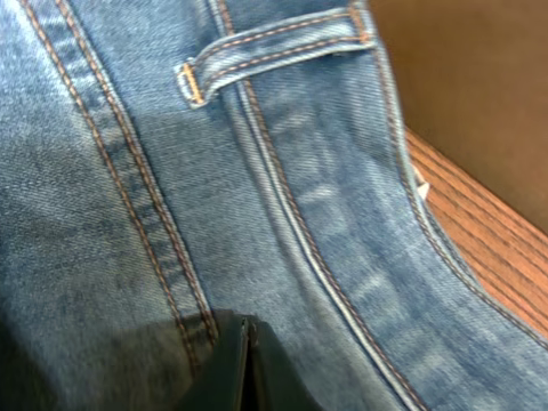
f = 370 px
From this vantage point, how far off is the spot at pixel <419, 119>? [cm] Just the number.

18.4

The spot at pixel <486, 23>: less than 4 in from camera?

no

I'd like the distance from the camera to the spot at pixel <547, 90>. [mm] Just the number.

138

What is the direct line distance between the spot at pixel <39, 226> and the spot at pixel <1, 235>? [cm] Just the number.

0.9

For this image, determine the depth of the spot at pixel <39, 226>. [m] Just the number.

0.094

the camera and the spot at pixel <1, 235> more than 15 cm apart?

no

